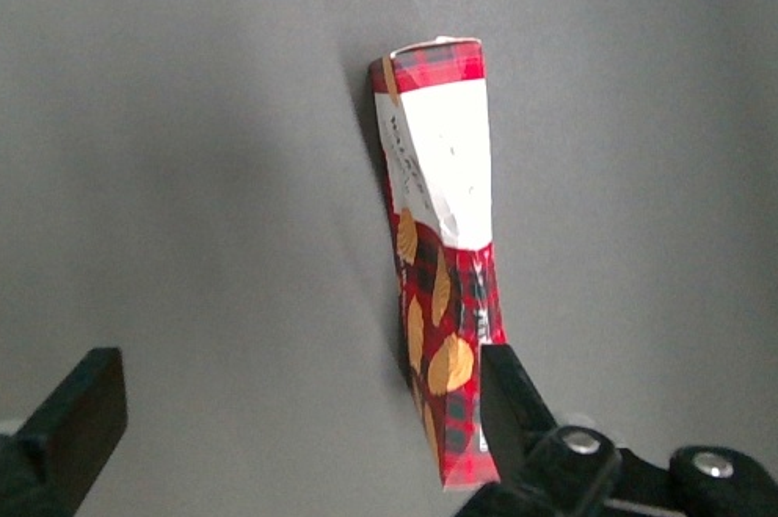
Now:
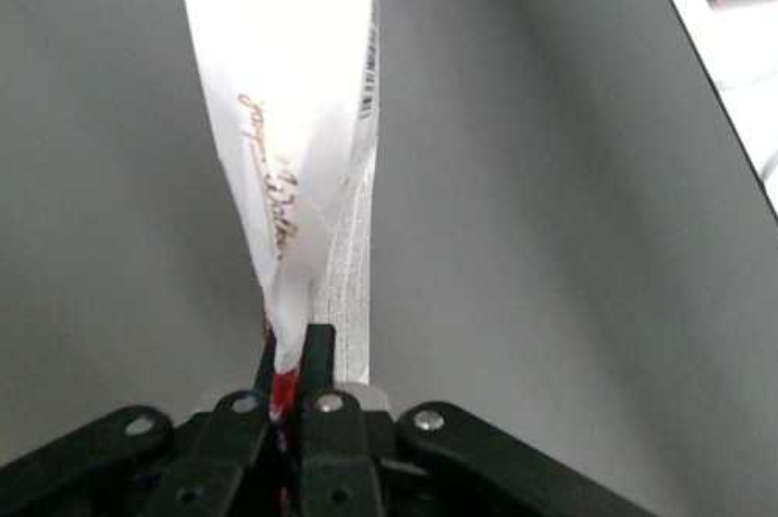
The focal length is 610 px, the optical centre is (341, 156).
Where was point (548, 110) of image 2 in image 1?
out of view
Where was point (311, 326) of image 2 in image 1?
on the gripper
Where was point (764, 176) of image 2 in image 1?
out of view
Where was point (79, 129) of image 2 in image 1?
[206, 433]
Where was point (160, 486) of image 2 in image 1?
on the gripper
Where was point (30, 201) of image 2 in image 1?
[110, 504]
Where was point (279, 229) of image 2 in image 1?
moved
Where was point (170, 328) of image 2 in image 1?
out of view
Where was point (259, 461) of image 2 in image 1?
on the gripper
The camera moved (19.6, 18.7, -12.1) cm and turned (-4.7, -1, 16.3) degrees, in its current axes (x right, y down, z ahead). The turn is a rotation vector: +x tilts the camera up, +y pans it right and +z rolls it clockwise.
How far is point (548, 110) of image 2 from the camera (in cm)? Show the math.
Match in image 1: out of view, so can't triangulate
Estimated depth ≈ 53.6 cm
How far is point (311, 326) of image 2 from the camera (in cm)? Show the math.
Match in image 1: it moves with the camera, so can't triangulate
Estimated depth ≈ 15.4 cm
